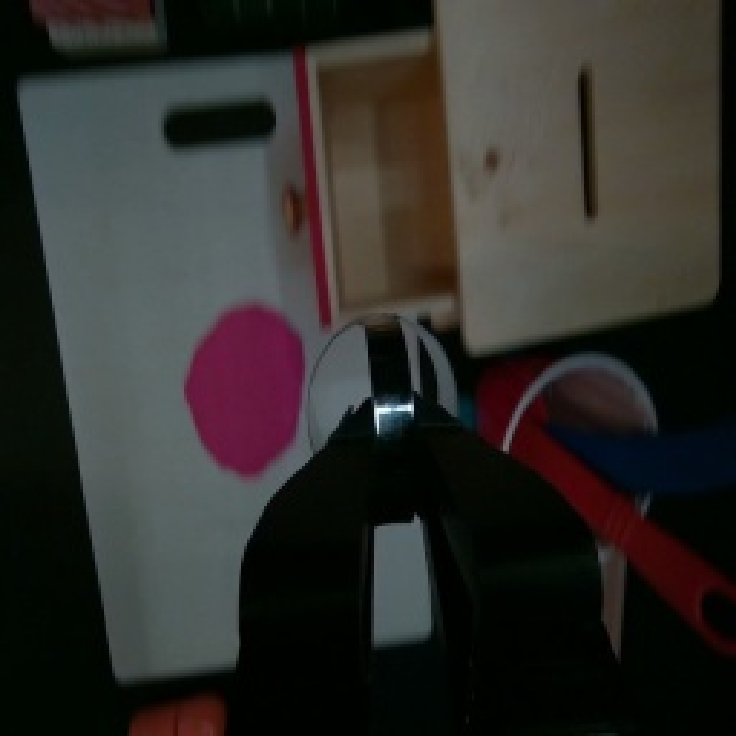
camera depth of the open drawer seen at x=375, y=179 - 331 mm
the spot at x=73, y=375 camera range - 340 mm
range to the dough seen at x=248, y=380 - 348 mm
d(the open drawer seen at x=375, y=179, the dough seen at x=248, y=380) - 149 mm
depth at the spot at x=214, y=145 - 325 mm
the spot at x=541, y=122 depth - 232 mm
